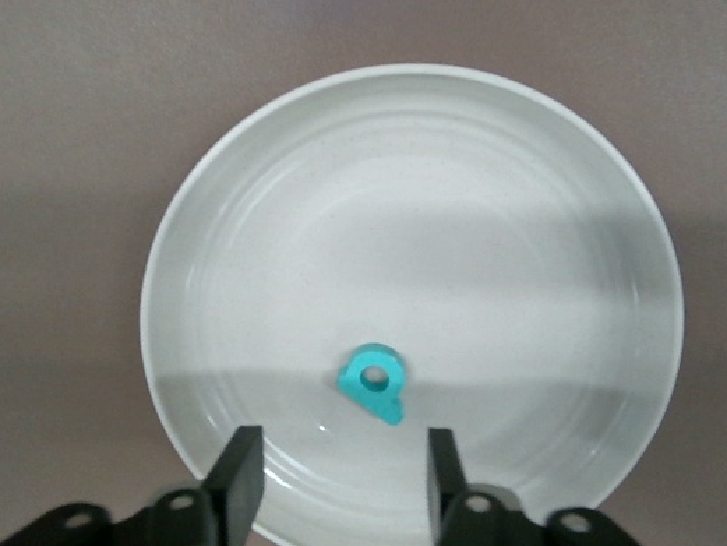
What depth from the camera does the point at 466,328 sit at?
8.45 inches

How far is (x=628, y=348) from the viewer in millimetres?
203

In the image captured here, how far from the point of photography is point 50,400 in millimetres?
238

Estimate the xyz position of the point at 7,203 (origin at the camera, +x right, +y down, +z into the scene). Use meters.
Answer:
(-0.142, -0.028, 0.218)

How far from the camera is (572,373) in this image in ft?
0.701

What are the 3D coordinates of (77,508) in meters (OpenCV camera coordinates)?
(-0.060, 0.050, 0.116)

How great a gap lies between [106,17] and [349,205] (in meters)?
0.113

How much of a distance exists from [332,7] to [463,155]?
0.072 meters

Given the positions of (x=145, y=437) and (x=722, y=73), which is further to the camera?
(x=145, y=437)

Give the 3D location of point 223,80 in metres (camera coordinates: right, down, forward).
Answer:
(-0.052, -0.072, 0.202)

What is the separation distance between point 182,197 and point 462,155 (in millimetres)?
101

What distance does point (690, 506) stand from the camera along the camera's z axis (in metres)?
0.233

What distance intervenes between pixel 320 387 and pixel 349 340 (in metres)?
0.024

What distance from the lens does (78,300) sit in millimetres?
226

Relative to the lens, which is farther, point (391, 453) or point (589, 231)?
point (391, 453)

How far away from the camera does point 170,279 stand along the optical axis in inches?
8.00

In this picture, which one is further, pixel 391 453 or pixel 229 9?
pixel 391 453

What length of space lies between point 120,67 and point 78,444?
0.161m

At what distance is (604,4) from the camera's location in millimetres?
188

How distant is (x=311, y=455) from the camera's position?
0.757ft

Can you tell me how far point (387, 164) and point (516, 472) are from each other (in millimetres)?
138
